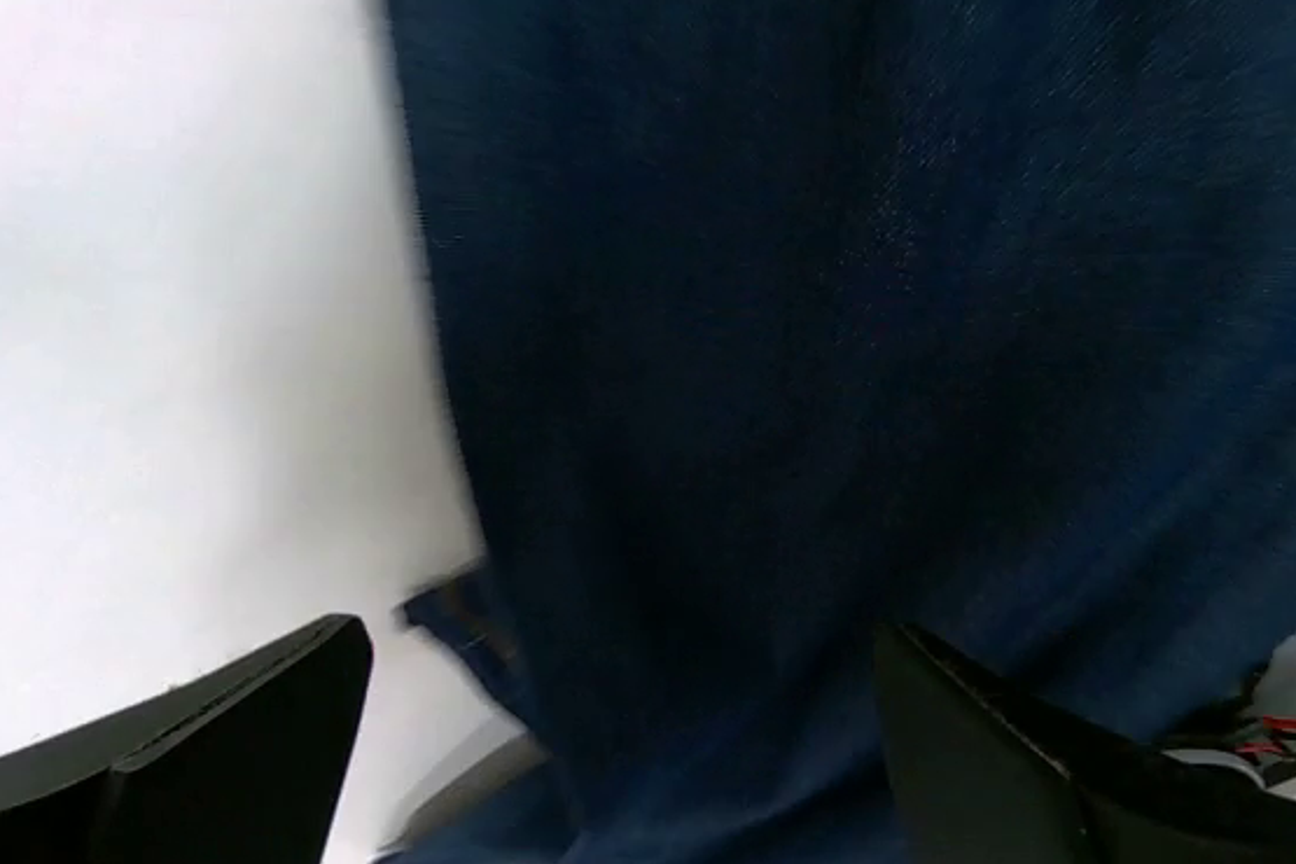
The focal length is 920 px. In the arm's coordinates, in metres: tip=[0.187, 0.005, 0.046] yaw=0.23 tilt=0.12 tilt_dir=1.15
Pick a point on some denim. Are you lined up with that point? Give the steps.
Denim: at (953, 300)
Where the gripper would land: (606, 484)
Error right in the picture: about 0.060 m
Error up in the picture: about 0.036 m
Picture right, in the arm's axes = (cos(yaw), sin(yaw)) = (cos(0.23), sin(0.23)) = (0.974, 0.228)
Picture up, in the arm's axes = (-sin(yaw), cos(yaw)) = (-0.228, 0.974)
Move = error right * picture right + error up * picture up = 0.060 * (0.974, 0.228) + 0.036 * (-0.228, 0.974) = (0.050, 0.049) m
New position = tip + move = (0.187, 0.005) + (0.050, 0.049) = (0.237, 0.054) m
Distance to move = sqrt(0.050^2 + 0.049^2) = 0.070 m
Lined up (within 0.02 m)? 0.070 >= 0.02, so no
